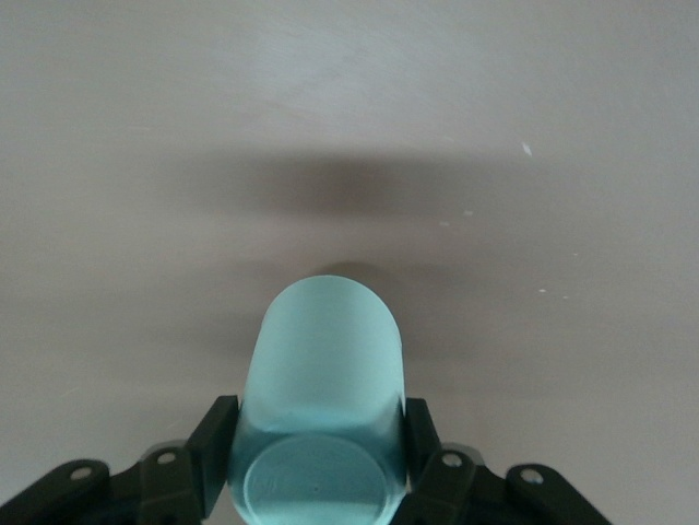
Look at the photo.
Tell me the distance from the camera to the mint green cup @ column 323, row 383.
a: 13.9 cm b: 24.4 cm c: 8.0 cm
a
Can you estimate how far the mint green cup @ column 323, row 383 is from point column 446, row 415?
a: 15.2 cm b: 7.8 cm
a
What's the distance to point column 215, row 141 from the camera position?
a: 4.8 cm b: 21.1 cm c: 44.2 cm d: 10.0 cm
b
Let me know how far beyond point column 575, row 121 point column 35, row 342 sits along the viewing direction.
a: 4.7 cm b: 9.9 cm c: 20.8 cm
a
